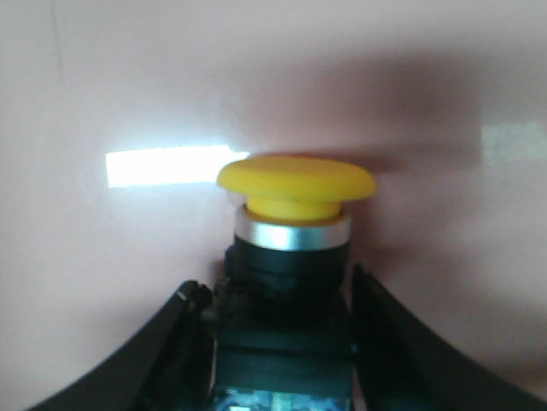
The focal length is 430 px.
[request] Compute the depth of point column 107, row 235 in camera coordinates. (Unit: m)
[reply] 0.135 meters
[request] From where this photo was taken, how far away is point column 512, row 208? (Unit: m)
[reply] 0.127 meters
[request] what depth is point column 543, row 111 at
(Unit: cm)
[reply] 12.2 centimeters
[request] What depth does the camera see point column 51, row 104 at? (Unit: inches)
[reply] 5.1 inches
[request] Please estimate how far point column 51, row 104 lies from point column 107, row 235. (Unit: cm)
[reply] 4.2 centimeters
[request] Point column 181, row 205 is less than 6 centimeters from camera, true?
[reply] No
